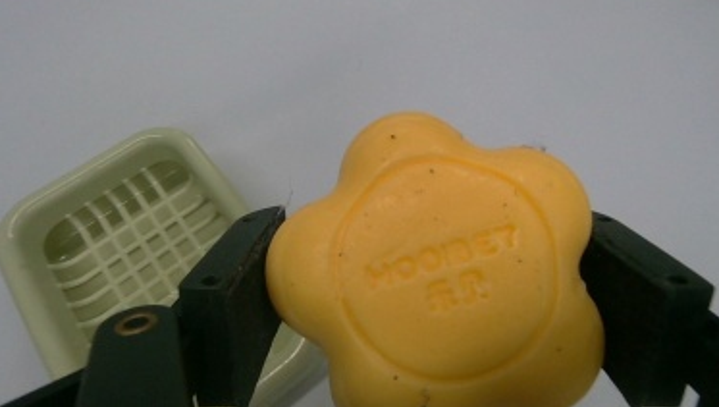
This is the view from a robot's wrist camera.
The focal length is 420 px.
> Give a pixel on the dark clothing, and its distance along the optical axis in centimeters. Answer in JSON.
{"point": null, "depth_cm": null}
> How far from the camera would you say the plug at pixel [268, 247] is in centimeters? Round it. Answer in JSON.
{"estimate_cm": null}
> Is the point at [10, 85] at a shallower depth than the pale green soap dish at pixel [112, 240]? Answer in JSON.
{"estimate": false}
